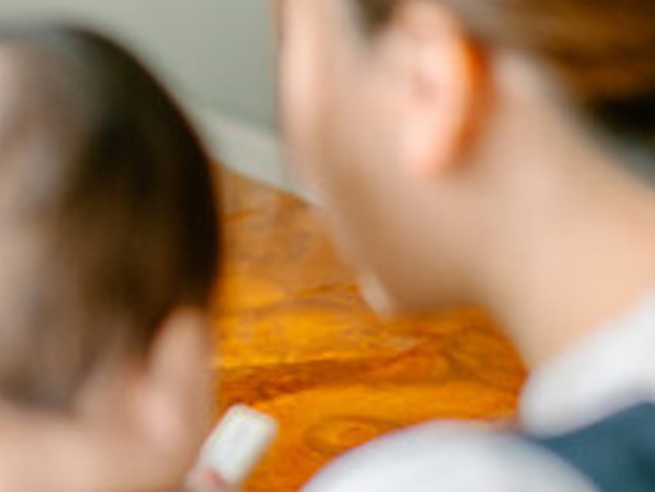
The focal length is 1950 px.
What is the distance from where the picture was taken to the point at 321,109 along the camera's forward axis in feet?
2.42

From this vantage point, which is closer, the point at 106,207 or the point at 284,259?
the point at 106,207

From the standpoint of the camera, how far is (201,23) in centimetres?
467

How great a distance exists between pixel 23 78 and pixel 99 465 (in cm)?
15

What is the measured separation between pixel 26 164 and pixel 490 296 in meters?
0.19

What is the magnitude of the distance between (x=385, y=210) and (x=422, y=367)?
620 millimetres

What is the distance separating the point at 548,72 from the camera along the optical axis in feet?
2.24

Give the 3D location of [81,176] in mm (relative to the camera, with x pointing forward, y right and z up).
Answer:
(699, -88, 25)

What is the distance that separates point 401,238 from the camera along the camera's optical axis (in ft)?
2.45

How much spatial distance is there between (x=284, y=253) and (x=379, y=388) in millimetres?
315

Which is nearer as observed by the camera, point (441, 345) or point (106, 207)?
point (106, 207)

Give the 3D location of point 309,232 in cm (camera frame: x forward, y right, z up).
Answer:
(166, -2, 1)

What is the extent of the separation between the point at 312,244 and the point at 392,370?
0.99 ft

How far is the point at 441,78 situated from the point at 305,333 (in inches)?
29.0

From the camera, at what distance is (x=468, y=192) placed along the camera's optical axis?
726mm

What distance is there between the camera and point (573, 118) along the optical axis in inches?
27.6

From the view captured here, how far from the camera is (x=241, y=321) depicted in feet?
4.73

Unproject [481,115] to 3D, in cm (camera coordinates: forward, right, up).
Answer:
(70, 5, 5)

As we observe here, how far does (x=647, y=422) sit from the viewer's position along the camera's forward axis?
66cm

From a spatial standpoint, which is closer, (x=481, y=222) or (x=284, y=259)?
(x=481, y=222)

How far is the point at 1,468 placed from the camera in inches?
29.1
